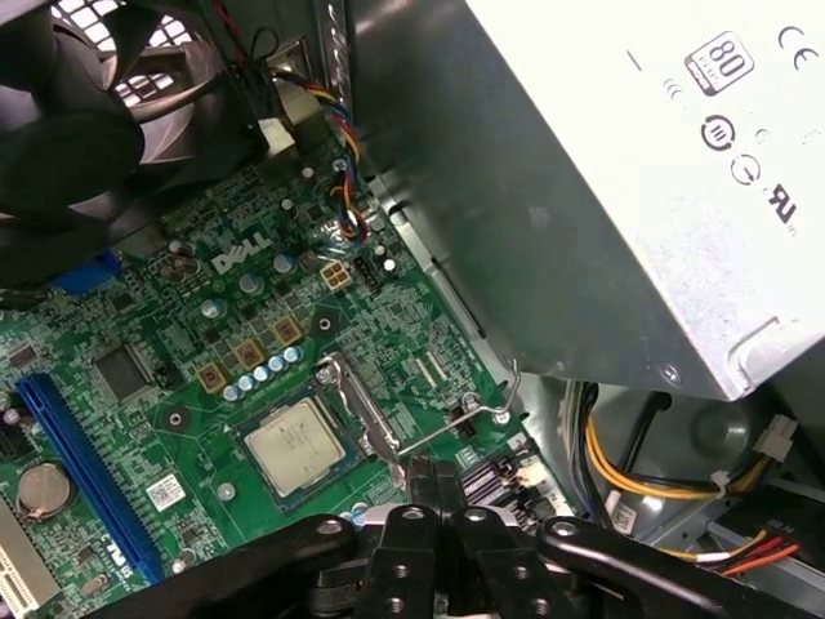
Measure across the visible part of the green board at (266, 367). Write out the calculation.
Physical size ≈ 15.9 cm
Edges: (107, 464), (423, 273)
Apparent size = sqrt((423 - 107)^2 + (464 - 273)^2) = 369 px
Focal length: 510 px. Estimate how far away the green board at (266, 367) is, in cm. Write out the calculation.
Distance = focal length * physical size / apparent size = 510 * 15.9 / 369 = 22.0 cm
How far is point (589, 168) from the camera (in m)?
0.090
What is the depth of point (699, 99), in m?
0.092
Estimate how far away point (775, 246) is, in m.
0.091
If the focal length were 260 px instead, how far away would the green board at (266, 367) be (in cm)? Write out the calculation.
Distance = focal length * physical size / apparent size = 260 * 15.9 / 369 = 11.2 cm
